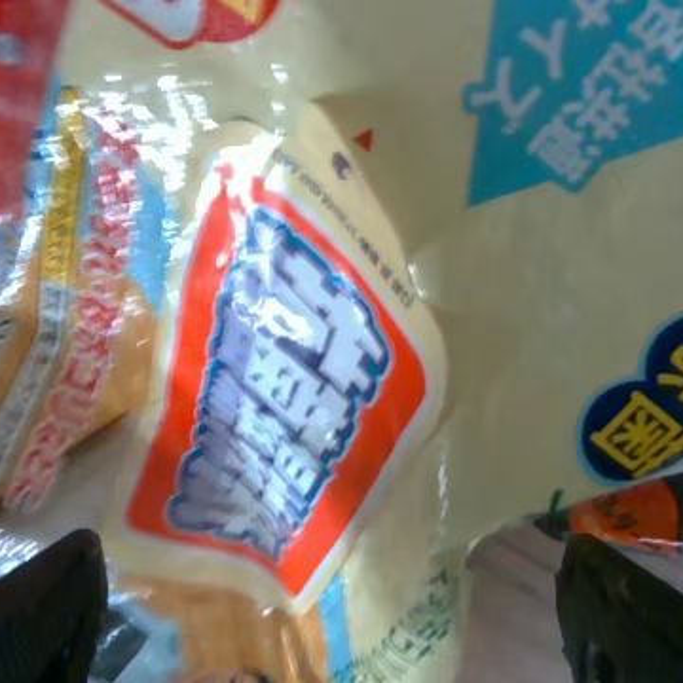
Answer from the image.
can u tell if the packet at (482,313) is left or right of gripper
Right.
